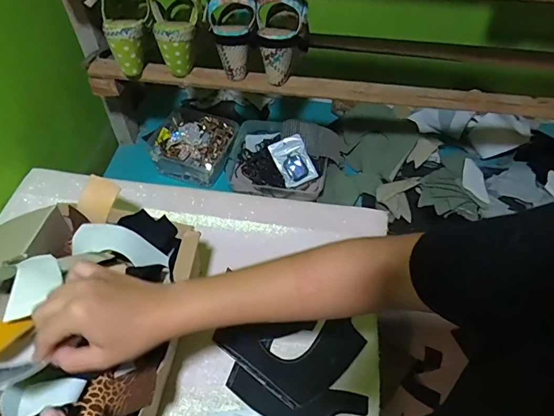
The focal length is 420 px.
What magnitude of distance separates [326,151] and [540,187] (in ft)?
1.516

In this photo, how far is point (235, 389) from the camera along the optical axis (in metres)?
0.518

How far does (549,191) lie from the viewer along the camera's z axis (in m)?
0.885

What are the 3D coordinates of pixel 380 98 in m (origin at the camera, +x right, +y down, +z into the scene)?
(0.175, -0.185, 0.705)

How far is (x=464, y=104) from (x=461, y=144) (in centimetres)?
33.8

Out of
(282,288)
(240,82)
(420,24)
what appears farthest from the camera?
(420,24)

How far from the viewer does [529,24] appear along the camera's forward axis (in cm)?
81.6

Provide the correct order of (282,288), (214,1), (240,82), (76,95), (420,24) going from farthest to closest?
(420,24) → (76,95) → (240,82) → (214,1) → (282,288)

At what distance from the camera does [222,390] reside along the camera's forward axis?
20.93 inches

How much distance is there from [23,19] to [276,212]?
1.687ft

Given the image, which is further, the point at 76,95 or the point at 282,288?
the point at 76,95

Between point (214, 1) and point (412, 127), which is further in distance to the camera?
point (412, 127)

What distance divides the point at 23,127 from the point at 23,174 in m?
0.082

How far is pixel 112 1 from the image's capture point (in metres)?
0.720

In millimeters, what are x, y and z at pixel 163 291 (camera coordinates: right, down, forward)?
(-95, 71, 353)

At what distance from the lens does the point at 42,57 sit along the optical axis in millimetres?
727

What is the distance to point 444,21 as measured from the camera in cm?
86.4

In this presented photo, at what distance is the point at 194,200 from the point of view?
0.698 meters

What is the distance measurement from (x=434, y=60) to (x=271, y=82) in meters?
0.348

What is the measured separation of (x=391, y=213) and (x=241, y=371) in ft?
1.478

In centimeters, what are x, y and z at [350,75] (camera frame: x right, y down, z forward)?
(16.1, -28.8, 90.3)

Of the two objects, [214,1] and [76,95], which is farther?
[76,95]

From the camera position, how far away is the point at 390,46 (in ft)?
2.642
